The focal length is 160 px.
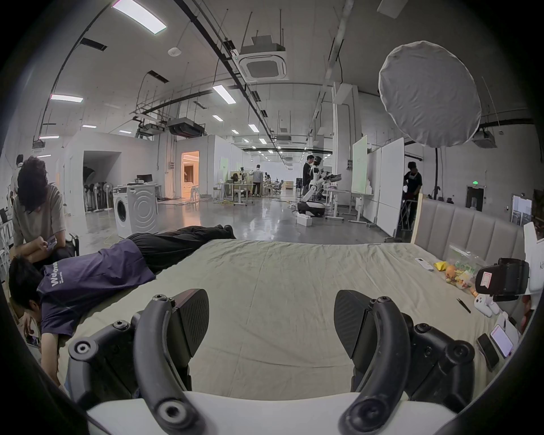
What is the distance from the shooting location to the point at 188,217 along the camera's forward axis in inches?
148.75

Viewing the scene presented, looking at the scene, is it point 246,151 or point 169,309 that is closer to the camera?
point 169,309

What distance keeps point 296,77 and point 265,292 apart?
6.772 metres

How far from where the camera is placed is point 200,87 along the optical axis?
4.164 meters

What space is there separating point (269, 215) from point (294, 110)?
550.0cm

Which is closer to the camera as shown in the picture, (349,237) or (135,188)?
(135,188)

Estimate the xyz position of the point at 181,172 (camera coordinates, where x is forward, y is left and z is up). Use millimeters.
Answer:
(6528, 4190, 2096)

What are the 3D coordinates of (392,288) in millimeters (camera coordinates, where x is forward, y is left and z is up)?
(491, -483, -284)

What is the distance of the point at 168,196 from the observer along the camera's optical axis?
20.746 ft

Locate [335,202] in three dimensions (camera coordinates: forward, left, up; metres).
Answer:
(3.938, -1.636, 0.402)

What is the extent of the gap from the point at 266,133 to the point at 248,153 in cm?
142.1

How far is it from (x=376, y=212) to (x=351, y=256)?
304.5 centimetres

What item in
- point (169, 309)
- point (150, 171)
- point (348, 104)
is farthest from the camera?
point (150, 171)

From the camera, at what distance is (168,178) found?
6.205 metres

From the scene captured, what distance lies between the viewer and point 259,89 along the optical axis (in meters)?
5.333

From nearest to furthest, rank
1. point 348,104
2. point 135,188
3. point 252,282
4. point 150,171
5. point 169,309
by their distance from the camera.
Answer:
point 169,309, point 252,282, point 135,188, point 348,104, point 150,171

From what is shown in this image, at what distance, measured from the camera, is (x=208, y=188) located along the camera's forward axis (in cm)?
666.9

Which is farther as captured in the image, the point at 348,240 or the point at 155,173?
the point at 155,173

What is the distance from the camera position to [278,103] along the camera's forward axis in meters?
6.099

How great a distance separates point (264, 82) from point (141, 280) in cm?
722.7

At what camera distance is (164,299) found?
0.069m

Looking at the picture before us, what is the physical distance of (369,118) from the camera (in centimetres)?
519.0

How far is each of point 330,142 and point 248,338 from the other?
306.99 inches
